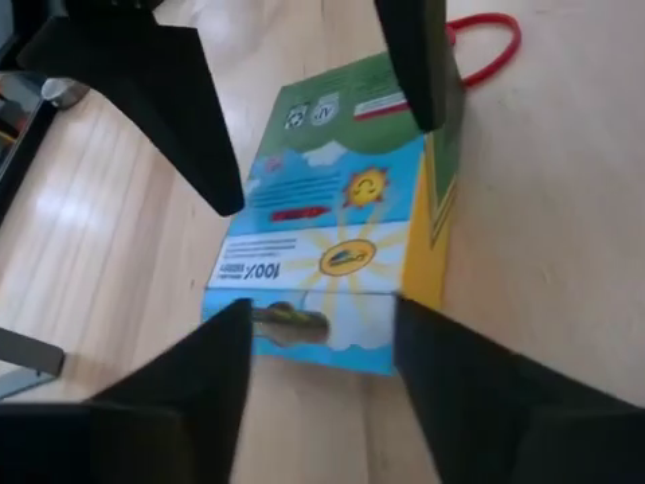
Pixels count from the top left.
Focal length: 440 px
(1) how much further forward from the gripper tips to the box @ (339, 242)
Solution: 1.3 cm.
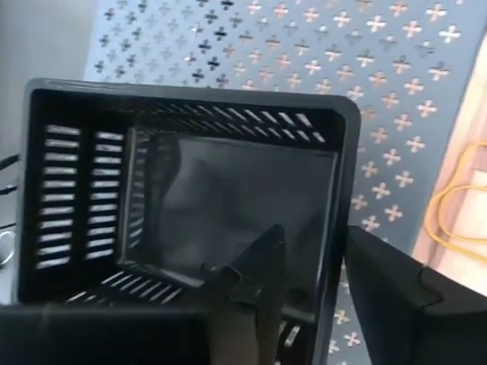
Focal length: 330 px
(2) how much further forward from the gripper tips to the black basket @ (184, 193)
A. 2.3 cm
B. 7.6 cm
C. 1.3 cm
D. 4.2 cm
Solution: B.
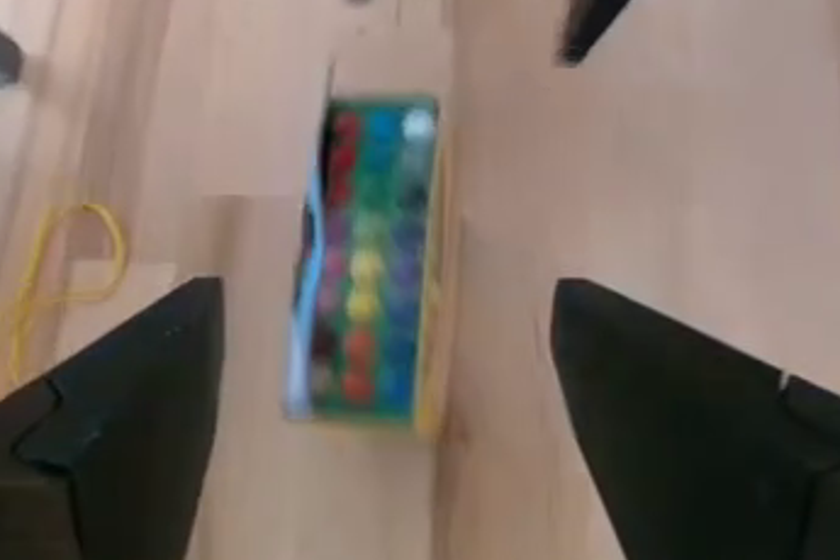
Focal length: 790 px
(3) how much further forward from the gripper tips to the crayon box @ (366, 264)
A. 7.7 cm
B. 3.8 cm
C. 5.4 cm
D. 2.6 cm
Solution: C.
